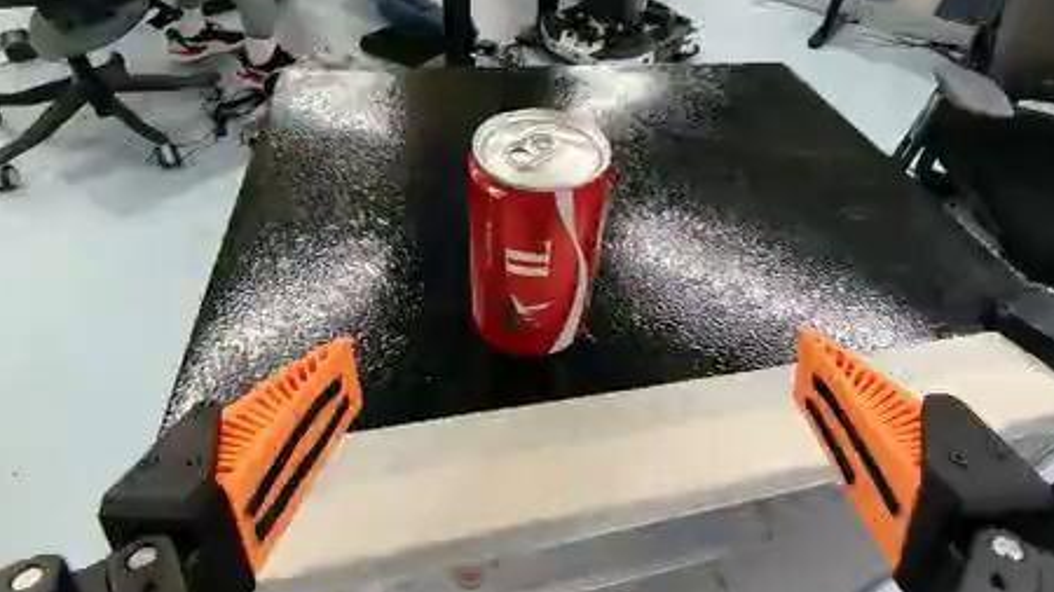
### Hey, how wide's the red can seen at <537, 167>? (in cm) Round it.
It measures about 5 centimeters.

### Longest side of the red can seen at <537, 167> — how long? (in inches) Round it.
About 4 inches.

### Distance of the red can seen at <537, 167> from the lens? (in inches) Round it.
Its depth is about 8 inches.

